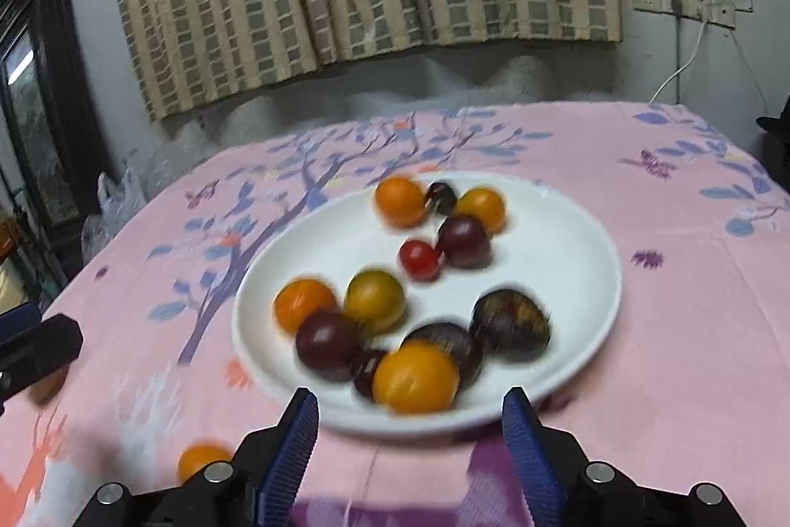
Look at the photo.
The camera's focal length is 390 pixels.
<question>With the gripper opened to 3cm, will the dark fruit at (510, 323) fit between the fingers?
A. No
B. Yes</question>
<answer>A</answer>
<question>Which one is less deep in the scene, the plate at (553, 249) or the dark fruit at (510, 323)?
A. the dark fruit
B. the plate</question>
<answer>A</answer>
